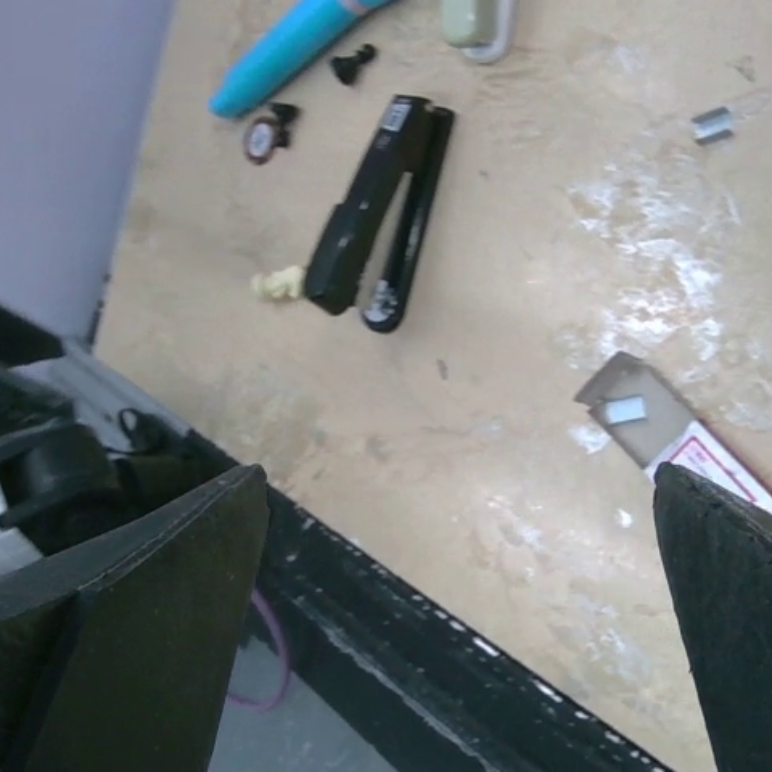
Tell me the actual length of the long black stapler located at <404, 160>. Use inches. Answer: 5.4 inches.
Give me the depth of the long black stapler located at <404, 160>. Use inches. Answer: 17.2 inches.
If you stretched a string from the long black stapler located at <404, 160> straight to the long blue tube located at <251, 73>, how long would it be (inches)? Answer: 7.6 inches.
